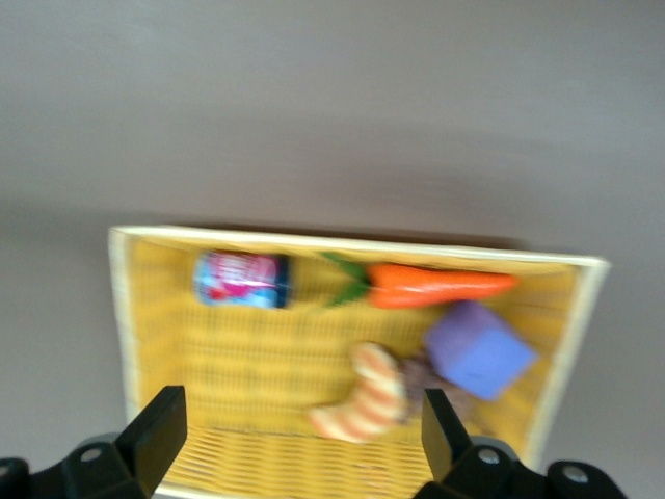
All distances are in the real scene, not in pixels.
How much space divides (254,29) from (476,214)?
0.25m

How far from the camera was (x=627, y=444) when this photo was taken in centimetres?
47.7

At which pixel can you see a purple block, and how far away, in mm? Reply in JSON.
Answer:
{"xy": [478, 350], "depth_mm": 345}

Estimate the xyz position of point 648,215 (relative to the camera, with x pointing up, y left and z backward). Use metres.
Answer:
(0.034, -0.302, -0.383)

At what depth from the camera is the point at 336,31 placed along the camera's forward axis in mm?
321

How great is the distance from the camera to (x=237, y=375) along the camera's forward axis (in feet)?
1.38

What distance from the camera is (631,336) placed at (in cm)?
42.7

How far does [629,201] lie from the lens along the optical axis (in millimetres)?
377

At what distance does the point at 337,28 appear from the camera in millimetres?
320

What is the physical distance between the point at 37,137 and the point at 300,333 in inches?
11.41

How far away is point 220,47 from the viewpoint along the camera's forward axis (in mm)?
321

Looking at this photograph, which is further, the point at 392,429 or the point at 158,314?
the point at 392,429

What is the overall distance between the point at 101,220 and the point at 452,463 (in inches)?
14.26

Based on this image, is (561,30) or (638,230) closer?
(561,30)

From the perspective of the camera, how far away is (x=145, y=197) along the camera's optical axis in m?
0.36

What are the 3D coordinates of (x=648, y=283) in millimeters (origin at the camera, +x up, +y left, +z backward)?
(-33, -321, -407)

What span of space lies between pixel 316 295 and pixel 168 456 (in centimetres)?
26.1

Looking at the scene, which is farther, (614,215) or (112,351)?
(112,351)
